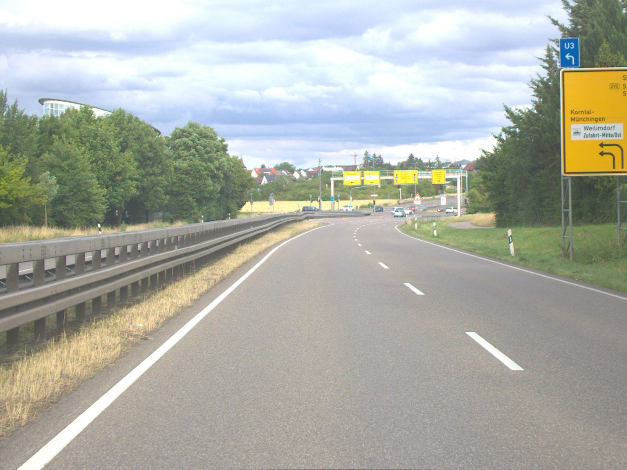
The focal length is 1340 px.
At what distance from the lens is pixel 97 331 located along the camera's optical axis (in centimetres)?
1577

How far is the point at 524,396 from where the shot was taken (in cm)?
1108

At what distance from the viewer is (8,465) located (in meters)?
8.03

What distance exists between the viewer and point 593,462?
818cm

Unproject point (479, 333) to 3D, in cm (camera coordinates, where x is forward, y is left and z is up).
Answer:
(1671, -207, -122)

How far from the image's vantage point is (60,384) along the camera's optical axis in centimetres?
1134

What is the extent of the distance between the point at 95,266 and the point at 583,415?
30.4 feet

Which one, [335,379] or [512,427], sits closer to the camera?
[512,427]

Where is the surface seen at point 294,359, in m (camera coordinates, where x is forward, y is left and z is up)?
(13.88, 0.20, -1.28)

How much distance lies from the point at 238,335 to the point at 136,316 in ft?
6.70

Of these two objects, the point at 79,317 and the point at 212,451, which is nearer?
the point at 212,451

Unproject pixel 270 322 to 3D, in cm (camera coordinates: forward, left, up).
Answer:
(1841, 58, -119)

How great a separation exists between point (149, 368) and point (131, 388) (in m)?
1.41

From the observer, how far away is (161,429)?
30.7ft

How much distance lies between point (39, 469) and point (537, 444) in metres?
3.19

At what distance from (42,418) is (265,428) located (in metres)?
1.67

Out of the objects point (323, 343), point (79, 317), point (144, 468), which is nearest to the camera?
point (144, 468)

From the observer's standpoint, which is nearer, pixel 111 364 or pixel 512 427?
pixel 512 427

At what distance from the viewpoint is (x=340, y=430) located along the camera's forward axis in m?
9.39

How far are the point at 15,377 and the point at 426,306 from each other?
1070cm

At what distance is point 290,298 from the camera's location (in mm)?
23282

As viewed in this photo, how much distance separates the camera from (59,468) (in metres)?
7.99

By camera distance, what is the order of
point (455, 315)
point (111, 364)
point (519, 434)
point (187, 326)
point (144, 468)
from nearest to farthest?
1. point (144, 468)
2. point (519, 434)
3. point (111, 364)
4. point (187, 326)
5. point (455, 315)
